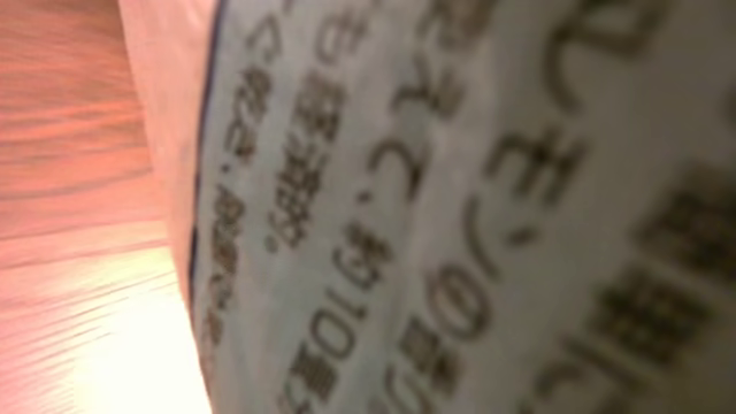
1. Say the depth of point 146,358. [millimeters] Just the number.
207
2. Could you estimate how far point 127,190 is from the camera, in millimeters? Just the number.
188
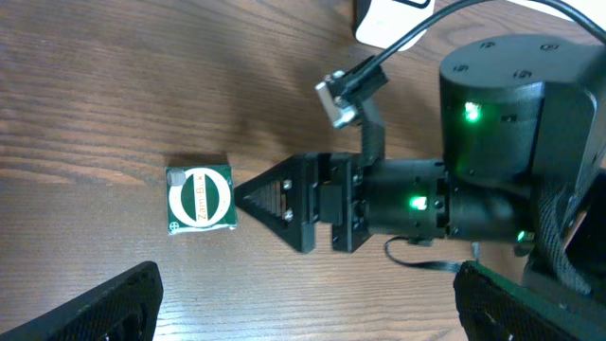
3. Say the depth of point 527,277. [millimeters] Just the number.
158
4. Could you estimate how far point 424,214 is from the camera, in millimeters? Just the number.
195
